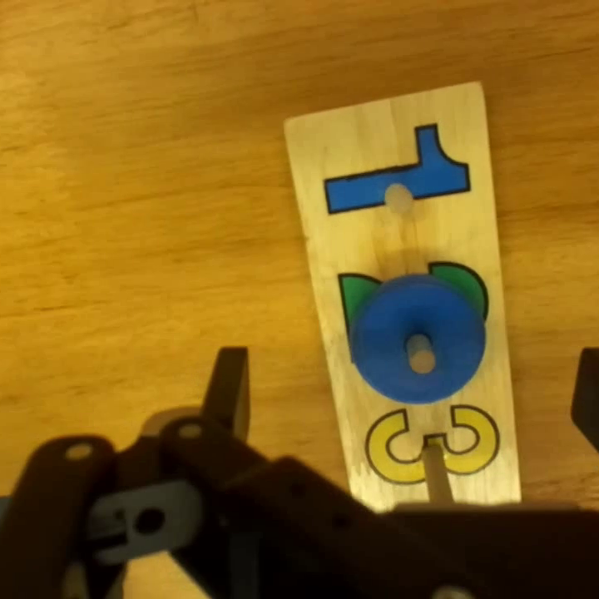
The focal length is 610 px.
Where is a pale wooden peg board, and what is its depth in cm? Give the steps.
Location: (351, 140)
Edges: (317, 311), (502, 291)
Apparent size = √((502 - 317)² + (311 - 291)²) = 186 px
True size ≈ 5.5 cm
Distance = focal length × true size / apparent size = 610 × 5.5 / 186 = 18.0 cm
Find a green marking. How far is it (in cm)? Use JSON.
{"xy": [458, 275], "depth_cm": 17.9}
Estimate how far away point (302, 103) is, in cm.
17.5
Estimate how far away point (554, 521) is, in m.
0.09
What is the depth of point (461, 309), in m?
0.17
